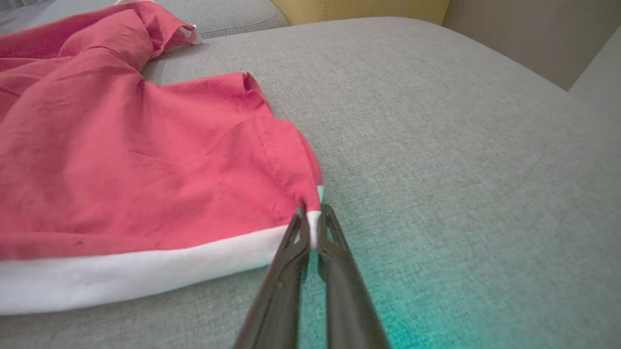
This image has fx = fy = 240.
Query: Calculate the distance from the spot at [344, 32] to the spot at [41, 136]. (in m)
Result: They're about 0.280 m apart.
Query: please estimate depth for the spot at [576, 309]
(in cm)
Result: The spot at [576, 309] sits about 9.4 cm away.
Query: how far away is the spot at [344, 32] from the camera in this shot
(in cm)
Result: 26.9 cm.
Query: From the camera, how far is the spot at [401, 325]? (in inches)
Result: Around 3.6 in.
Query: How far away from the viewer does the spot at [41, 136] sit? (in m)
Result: 0.124 m from the camera.
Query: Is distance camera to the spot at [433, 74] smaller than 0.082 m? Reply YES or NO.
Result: NO
